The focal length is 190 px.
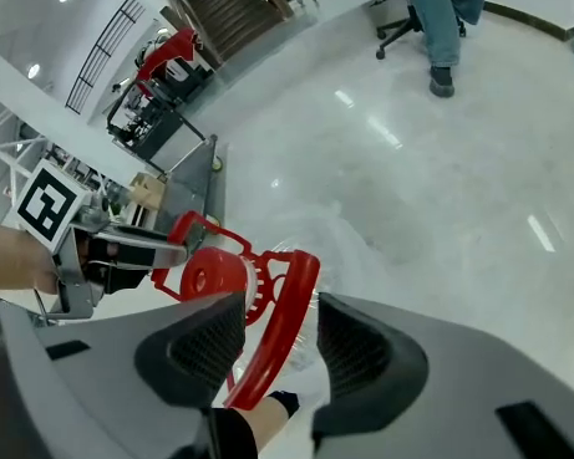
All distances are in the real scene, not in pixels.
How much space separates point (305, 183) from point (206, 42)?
3.239 m

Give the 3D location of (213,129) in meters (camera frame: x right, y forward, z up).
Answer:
(-0.669, 1.489, 0.887)

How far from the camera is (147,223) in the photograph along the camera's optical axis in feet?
5.792

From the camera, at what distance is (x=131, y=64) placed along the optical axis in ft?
13.084

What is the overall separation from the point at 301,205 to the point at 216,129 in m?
1.282

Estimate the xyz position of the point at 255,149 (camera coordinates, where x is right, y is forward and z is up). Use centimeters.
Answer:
(-20.2, 113.8, 51.2)

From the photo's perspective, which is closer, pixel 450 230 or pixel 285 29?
pixel 450 230

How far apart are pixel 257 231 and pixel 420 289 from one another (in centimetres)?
66.2

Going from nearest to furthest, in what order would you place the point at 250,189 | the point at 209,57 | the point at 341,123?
1. the point at 341,123
2. the point at 250,189
3. the point at 209,57

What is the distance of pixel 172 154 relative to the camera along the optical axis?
163.2 cm

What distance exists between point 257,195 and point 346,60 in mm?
1184

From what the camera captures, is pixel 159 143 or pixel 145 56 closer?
pixel 159 143

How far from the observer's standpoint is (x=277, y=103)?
123.5 centimetres

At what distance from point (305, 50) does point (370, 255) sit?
1497 millimetres

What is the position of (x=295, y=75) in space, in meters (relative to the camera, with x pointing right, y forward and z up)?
(0.075, 1.198, 1.213)

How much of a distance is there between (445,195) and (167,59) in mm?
2619

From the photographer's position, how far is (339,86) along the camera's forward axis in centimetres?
93.3

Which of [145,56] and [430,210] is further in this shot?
[145,56]

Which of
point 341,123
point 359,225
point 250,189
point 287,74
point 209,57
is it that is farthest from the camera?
point 209,57

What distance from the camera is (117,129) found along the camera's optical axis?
163.23 inches

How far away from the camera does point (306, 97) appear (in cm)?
106.4

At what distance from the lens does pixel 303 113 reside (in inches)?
40.00

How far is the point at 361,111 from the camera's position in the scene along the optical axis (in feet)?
2.549
